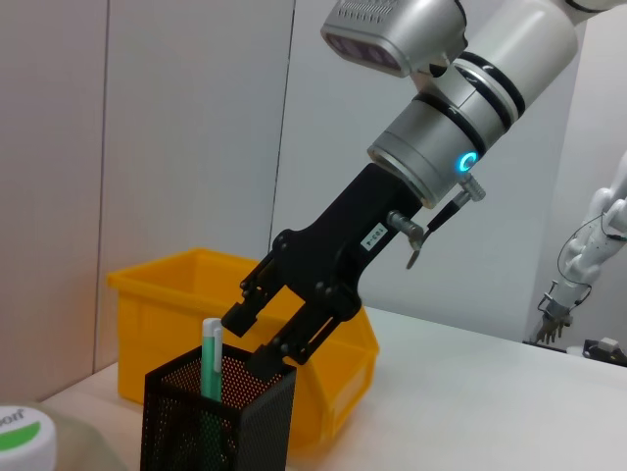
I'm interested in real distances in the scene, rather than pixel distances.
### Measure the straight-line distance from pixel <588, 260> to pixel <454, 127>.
179.1 cm

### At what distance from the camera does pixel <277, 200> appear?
95.3 cm

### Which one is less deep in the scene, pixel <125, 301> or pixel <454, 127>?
pixel <454, 127>

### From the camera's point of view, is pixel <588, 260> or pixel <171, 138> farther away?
pixel <588, 260>

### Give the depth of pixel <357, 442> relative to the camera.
53.0 cm

